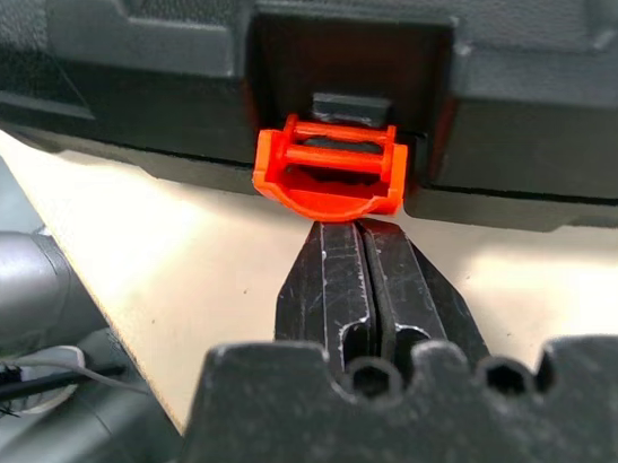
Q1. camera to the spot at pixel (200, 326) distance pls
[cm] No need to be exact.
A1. It's about 12cm away.

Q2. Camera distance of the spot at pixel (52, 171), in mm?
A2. Its depth is about 145mm.

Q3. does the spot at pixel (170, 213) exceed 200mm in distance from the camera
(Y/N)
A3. N.

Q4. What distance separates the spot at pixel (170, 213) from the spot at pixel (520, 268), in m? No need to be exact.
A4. I get 0.10m.

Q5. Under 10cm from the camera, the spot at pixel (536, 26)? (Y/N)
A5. Y.

